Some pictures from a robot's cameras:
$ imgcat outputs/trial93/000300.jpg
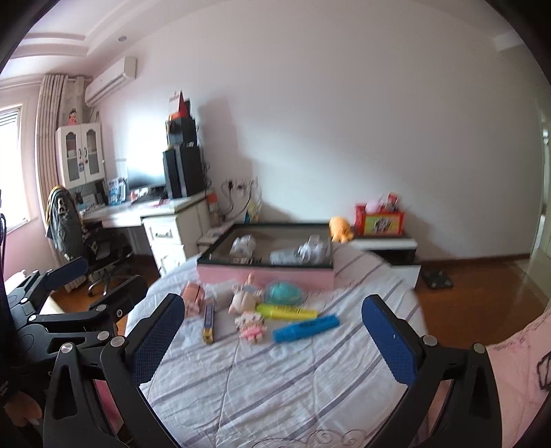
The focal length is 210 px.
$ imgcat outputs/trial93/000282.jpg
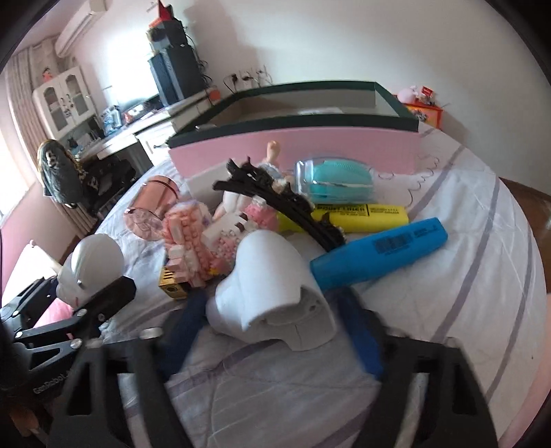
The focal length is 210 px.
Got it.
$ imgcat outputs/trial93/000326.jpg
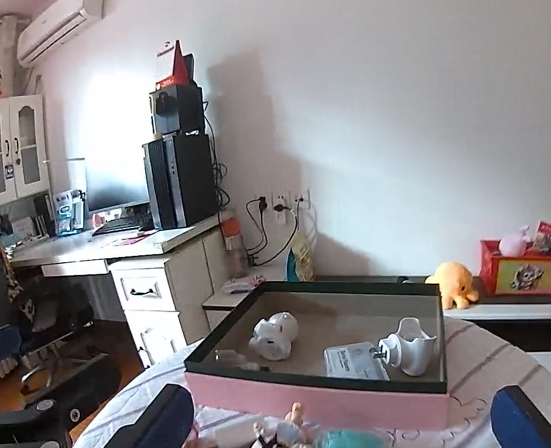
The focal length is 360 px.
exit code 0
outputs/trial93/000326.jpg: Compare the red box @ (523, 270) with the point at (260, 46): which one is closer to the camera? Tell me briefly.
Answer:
It's the red box @ (523, 270).
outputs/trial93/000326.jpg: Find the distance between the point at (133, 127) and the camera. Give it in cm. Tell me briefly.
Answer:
Looks like 182.3 cm.
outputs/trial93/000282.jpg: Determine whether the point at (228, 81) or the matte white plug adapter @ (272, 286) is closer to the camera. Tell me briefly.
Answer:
That would be the matte white plug adapter @ (272, 286).
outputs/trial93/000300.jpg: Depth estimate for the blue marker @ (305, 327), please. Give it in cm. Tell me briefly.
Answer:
I'd say 29.1 cm.
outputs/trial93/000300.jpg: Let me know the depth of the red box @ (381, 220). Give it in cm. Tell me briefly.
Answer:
Somewhere near 129.2 cm.
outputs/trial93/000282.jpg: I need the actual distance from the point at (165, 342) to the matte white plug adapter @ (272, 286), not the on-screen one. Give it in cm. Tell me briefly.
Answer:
~4.8 cm
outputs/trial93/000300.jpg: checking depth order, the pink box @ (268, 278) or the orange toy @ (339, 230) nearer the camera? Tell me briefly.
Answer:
The pink box is closer.
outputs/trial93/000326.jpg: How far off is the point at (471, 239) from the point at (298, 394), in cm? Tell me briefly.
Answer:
Estimated: 129.6 cm.
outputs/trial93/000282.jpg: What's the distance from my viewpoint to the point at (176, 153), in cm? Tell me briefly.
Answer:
That's 23.2 cm.
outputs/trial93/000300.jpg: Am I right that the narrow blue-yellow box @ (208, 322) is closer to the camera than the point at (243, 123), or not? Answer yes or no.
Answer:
Yes.
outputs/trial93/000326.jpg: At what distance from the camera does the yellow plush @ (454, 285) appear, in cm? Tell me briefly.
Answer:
The camera is 111.9 cm from the yellow plush @ (454, 285).
